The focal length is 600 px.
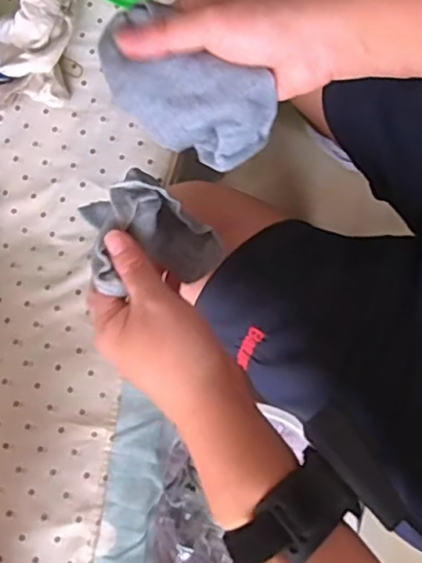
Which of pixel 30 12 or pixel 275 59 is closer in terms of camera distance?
pixel 275 59

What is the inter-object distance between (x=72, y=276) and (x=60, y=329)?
5.3 cm

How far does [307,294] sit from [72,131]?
0.310 metres

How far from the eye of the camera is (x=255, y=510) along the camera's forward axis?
0.351 metres

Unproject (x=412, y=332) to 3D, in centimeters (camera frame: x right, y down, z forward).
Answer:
(14.7, 3.4, 45.4)

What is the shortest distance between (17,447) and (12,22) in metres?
0.425

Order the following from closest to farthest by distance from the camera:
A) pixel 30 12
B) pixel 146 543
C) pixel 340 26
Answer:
pixel 340 26, pixel 30 12, pixel 146 543

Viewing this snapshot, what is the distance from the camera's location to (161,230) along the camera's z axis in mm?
449

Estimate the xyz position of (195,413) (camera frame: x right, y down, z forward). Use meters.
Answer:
(-0.009, 0.074, 0.369)

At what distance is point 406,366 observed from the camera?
0.451 metres

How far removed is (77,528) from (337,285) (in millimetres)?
338

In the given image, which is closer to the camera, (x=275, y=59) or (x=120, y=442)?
(x=275, y=59)

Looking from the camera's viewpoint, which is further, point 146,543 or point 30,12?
point 146,543

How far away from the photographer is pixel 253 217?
0.504 meters

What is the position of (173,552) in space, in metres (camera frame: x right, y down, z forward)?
(-0.044, 0.304, 0.757)

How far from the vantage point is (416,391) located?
17.59 inches

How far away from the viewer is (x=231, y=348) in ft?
1.659

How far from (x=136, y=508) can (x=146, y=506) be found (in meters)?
0.013

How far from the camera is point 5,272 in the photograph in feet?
2.020

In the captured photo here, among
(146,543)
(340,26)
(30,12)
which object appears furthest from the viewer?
(146,543)

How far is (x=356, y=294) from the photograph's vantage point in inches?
18.68

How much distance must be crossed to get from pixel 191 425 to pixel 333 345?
0.476 ft

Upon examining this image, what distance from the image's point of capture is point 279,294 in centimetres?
48.3
